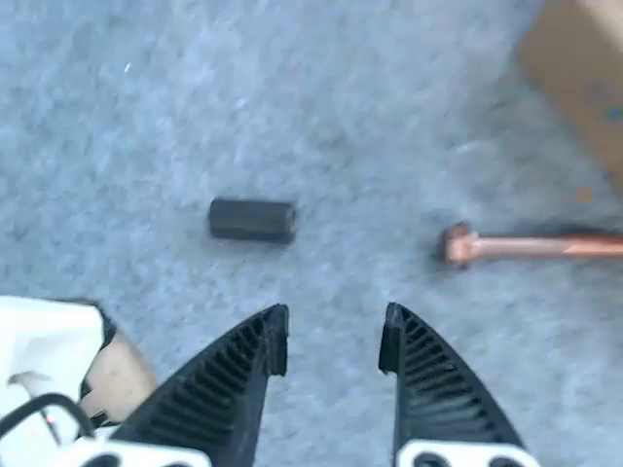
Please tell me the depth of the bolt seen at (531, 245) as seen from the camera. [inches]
6.8
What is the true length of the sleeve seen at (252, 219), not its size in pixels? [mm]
35
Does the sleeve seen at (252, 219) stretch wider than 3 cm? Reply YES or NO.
NO.
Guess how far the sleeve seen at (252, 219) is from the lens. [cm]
17.5
